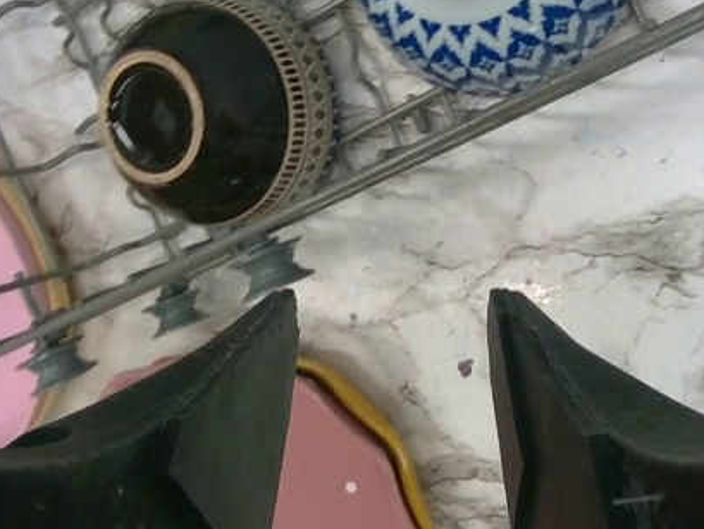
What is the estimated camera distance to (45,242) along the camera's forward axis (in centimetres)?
38.7

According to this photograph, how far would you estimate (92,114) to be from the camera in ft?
1.255

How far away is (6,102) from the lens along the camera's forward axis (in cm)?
40.6

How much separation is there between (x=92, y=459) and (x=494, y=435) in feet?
0.925

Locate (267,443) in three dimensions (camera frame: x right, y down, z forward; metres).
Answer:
(-0.015, 0.032, 0.126)

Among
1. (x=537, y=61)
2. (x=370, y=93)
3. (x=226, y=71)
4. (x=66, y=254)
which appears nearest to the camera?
(x=537, y=61)

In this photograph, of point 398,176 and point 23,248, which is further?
point 23,248

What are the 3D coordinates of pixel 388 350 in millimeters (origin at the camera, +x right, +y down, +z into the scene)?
(19, 42, 339)

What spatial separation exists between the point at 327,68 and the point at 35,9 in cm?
19.0

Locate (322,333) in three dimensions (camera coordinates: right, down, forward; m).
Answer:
(-0.014, 0.035, 0.352)

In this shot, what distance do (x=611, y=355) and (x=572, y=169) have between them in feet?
0.278

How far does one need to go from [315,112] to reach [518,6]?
104mm

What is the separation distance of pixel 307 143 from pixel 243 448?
0.201m

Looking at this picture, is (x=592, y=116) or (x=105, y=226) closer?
(x=592, y=116)

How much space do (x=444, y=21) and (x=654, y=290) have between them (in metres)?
0.145

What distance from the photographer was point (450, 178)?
0.306 meters

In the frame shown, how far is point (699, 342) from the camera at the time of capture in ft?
0.906

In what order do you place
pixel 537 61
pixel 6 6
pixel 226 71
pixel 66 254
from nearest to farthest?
pixel 537 61
pixel 226 71
pixel 6 6
pixel 66 254

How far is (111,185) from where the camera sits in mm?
388

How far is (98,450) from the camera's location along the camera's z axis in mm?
71

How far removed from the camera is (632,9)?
25.4 centimetres

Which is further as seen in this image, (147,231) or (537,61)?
(147,231)

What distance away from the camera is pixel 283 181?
0.973 ft
